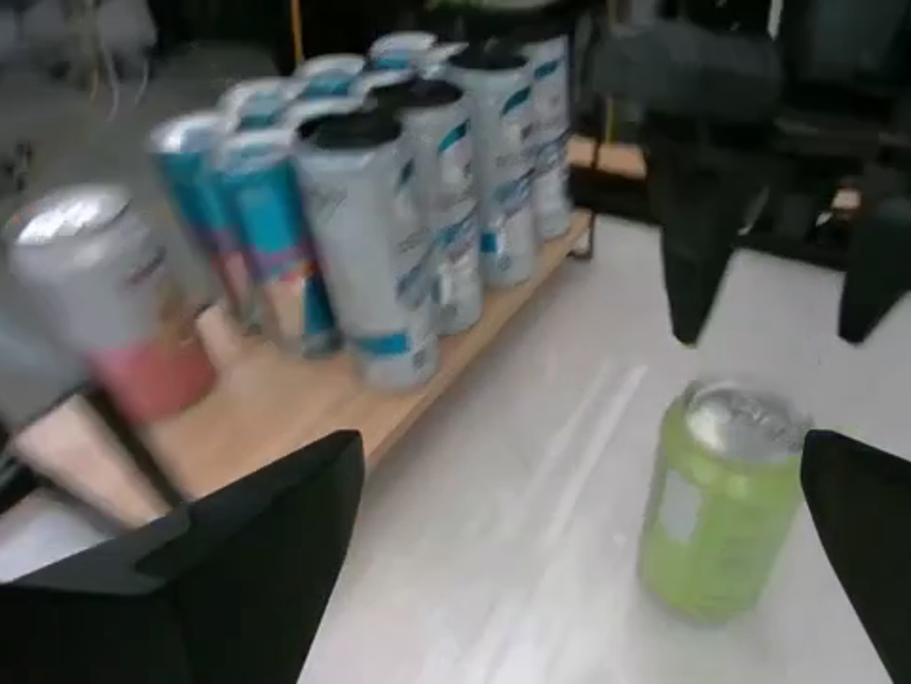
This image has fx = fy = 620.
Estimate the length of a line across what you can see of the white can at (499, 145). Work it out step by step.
Physical span ≈ 15.7 cm
Endpoints: (482, 46), (524, 279)
Span in the image = √((524 − 482)² + (279 − 46)²) = 237 px
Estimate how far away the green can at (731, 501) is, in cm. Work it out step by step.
Physical span ≈ 5.8 cm
Endpoints: (652, 488), (794, 513)
Span in the image = √((794 − 652)² + (513 − 488)²) = 144 px
Distance = focal length × physical span ÷ span in the image = 620 × 5.8 ÷ 144 = 25.0 cm
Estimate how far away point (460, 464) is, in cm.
38.9
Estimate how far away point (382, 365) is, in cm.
35.5
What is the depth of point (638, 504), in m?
0.36
